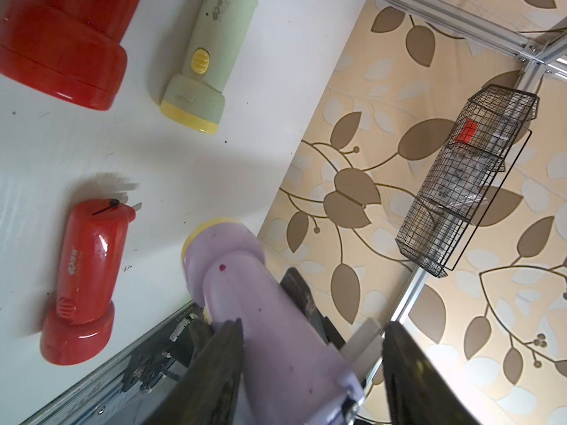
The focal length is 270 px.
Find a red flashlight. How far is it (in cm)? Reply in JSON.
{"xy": [78, 321], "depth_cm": 20.6}
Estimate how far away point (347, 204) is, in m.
0.735
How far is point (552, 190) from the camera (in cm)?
63.5
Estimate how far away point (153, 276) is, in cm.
33.5
